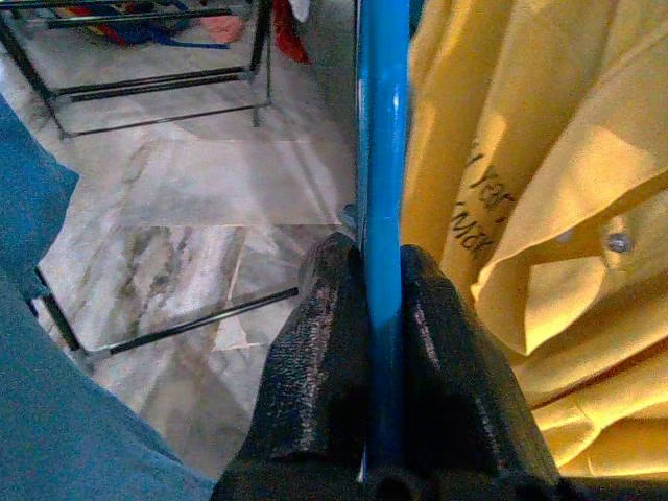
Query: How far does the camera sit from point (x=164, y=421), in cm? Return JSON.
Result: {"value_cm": 73.6}
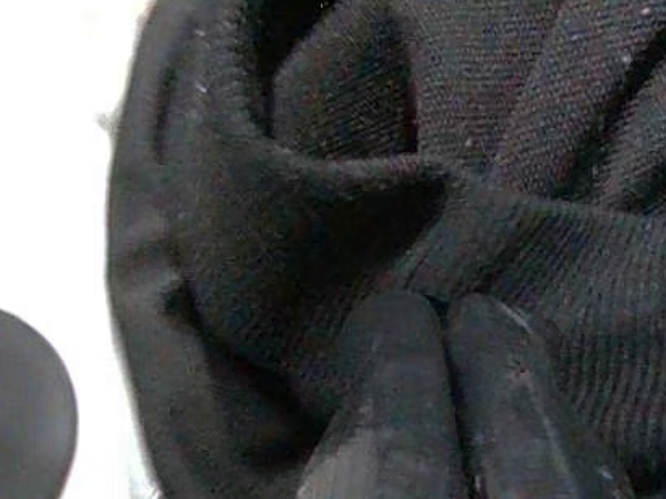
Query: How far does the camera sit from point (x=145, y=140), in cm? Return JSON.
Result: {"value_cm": 12.1}
